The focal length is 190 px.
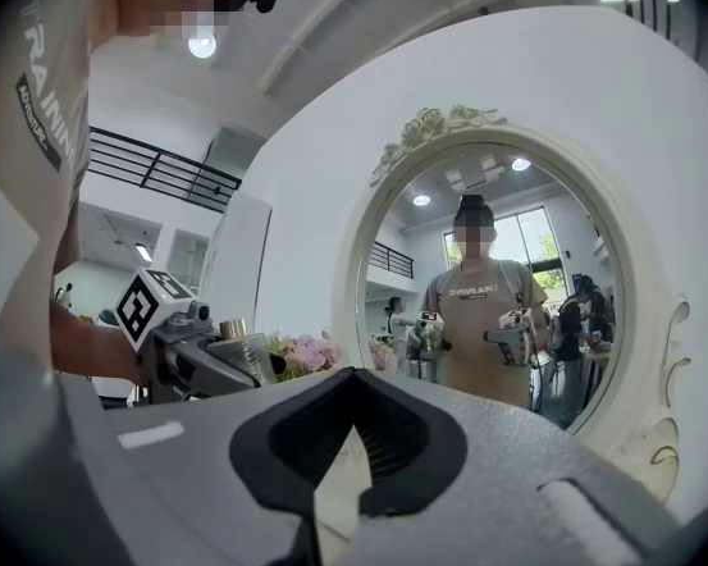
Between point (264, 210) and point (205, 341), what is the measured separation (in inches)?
43.66

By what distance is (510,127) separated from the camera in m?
0.21

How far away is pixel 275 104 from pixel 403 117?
15.221 feet

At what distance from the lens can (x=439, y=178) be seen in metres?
0.35

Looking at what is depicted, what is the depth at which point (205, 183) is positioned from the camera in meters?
2.56

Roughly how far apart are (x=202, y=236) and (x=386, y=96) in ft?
10.08

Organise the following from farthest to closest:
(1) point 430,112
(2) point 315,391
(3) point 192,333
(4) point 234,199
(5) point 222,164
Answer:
(5) point 222,164, (4) point 234,199, (1) point 430,112, (3) point 192,333, (2) point 315,391

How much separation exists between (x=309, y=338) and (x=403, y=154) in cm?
43.5

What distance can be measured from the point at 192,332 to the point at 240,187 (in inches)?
139.64

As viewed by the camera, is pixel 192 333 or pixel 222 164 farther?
pixel 222 164

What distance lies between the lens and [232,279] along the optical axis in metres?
0.92

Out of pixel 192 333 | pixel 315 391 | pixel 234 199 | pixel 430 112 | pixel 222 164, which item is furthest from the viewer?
pixel 222 164

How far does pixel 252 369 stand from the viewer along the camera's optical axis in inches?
7.02

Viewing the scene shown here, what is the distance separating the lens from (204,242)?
2583 mm

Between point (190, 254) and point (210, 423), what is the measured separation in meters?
4.09

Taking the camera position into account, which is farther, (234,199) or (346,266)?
(234,199)

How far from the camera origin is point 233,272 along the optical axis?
3.058 feet

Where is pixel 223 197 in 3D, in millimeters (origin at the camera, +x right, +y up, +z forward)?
(-2226, 1433, 2765)

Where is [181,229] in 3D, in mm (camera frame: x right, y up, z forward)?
(-2505, 748, 2201)

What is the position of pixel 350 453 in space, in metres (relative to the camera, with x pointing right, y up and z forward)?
(-0.008, -0.358, 0.332)

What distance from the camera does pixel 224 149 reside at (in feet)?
9.59

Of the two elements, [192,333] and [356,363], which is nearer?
[192,333]

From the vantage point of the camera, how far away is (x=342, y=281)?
42.8 cm
